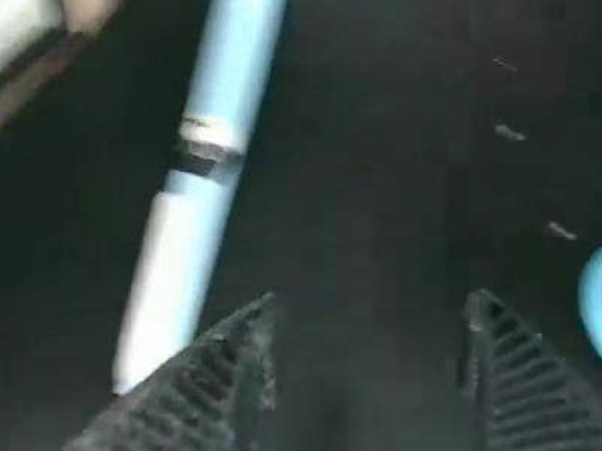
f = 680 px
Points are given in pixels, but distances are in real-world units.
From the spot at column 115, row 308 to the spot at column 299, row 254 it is 51 millimetres.
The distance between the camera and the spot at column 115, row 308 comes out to 185 millimetres.
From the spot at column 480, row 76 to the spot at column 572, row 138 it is 30 millimetres.
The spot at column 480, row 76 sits 183 millimetres from the camera.
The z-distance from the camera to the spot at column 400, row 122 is 180 millimetres.
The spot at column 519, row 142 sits 182 millimetres from the camera.
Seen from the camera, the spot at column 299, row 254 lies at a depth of 180 millimetres.
